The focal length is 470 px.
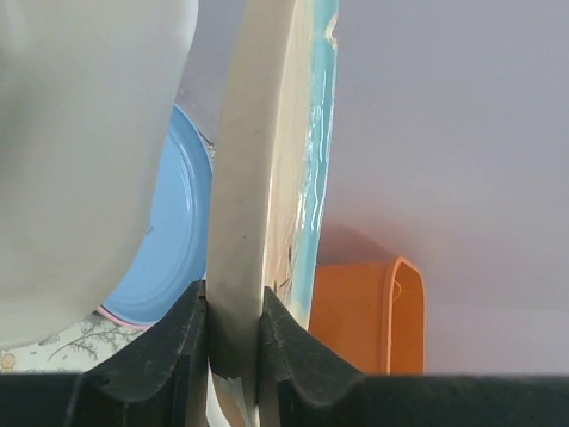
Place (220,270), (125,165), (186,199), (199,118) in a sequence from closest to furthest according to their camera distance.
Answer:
(220,270), (125,165), (186,199), (199,118)

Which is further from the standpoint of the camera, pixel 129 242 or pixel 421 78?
pixel 421 78

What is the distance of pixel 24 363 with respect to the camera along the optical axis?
1.055ft

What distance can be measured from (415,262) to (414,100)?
1.359 feet

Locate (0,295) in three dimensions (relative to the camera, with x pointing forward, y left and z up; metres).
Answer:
(0.214, 0.139, -0.040)

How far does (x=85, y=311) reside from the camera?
20.1 centimetres

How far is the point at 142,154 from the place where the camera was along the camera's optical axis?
9.88 inches

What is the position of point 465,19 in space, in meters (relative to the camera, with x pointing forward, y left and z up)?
(0.366, -0.133, 0.143)

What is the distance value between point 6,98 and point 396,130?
363mm

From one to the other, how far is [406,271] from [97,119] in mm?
629

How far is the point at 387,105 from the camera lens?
469 mm

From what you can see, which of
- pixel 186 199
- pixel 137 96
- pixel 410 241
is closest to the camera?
pixel 137 96

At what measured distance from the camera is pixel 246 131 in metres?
0.109

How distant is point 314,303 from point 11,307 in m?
0.537

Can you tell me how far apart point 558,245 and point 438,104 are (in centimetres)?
32.9

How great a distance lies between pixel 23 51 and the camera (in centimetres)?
31.4

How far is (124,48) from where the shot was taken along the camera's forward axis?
28.4 centimetres

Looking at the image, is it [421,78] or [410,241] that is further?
[410,241]

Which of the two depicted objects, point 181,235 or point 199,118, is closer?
point 181,235

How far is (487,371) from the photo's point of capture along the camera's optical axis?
0.890 metres

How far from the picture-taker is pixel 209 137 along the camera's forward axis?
560mm

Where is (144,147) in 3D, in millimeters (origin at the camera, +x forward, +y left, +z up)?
(253, 77, 36)

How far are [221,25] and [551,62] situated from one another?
266 mm
